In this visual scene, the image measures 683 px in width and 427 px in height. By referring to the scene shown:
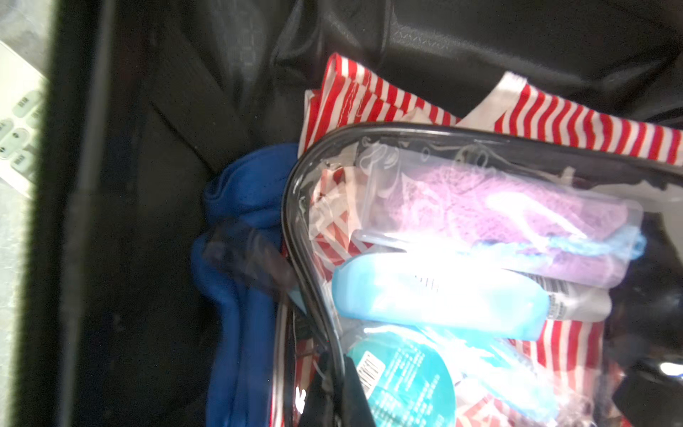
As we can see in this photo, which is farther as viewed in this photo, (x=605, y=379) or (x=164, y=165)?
(x=605, y=379)

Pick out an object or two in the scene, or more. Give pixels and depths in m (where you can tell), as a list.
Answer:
- white remote (18, 122)
- blue cloth (216, 282)
- red-and-white striped cloth (370, 96): 0.131 m

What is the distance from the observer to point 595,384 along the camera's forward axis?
0.437 ft

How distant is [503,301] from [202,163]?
0.474 ft

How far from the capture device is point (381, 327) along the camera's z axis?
109 millimetres

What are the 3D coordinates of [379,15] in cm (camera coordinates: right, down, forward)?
(2.5, -10.2, 12.5)

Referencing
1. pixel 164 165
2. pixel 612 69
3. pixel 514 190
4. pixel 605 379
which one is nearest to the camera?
pixel 164 165

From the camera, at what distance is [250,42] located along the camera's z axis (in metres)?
0.091

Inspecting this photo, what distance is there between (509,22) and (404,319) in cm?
16.9

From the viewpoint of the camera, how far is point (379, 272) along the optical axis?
0.357 feet

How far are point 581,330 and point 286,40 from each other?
0.203 meters

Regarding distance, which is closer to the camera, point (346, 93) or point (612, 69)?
point (346, 93)

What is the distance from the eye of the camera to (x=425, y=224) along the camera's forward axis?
111 mm

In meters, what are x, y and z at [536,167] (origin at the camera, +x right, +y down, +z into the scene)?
(0.102, -0.026, 0.120)

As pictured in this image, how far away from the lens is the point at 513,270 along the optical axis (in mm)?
117

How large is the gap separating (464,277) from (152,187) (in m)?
0.127

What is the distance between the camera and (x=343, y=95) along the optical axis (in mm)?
125

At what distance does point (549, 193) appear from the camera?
0.114 meters
